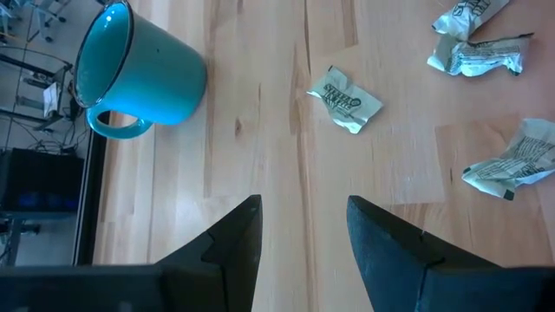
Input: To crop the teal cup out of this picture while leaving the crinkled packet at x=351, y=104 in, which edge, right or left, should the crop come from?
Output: left
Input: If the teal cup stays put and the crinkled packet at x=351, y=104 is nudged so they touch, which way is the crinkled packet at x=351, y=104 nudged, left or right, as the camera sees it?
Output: left
